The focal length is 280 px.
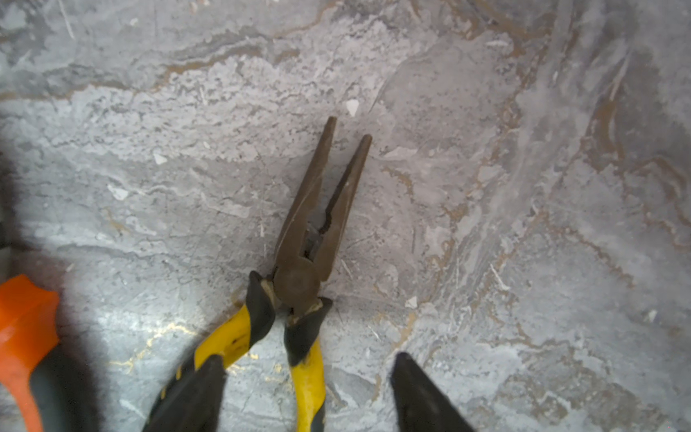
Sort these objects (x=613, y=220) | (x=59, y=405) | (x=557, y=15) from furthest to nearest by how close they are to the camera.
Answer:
(x=613, y=220), (x=557, y=15), (x=59, y=405)

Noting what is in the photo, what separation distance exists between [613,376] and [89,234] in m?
0.273

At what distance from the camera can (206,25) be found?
9.4 cm

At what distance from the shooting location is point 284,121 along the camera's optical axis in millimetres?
106

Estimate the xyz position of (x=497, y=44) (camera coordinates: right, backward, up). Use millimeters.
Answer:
(64, -125, 68)

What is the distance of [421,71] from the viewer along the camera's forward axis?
0.118 metres

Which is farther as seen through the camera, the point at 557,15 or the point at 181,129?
the point at 557,15

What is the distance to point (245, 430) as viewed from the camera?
123 mm

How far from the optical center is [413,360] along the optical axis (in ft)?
0.297

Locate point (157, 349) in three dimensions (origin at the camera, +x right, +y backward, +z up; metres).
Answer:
(-0.079, -0.107, -0.052)

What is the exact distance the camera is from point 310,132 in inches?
4.31

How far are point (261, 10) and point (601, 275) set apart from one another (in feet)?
0.664

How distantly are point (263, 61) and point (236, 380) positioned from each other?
0.125 meters

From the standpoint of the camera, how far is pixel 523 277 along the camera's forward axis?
148mm

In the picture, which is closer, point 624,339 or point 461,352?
point 461,352

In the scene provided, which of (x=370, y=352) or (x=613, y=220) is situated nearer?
(x=370, y=352)

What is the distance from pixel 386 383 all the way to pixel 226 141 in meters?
0.127

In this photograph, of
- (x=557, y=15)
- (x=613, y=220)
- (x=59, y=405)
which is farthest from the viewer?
(x=613, y=220)

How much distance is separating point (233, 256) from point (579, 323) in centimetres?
18.2

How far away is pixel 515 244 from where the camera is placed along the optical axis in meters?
0.144

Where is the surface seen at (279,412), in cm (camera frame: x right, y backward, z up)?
(-3.1, -12.6, -8.6)

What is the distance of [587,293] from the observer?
162 mm

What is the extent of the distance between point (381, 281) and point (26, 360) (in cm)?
13.4
